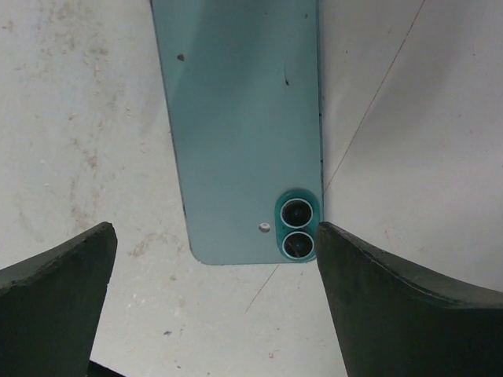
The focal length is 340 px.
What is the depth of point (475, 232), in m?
0.167
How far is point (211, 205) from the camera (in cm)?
17.9
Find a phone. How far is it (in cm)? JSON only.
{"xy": [238, 45], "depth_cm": 15.1}
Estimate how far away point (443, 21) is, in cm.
14.0
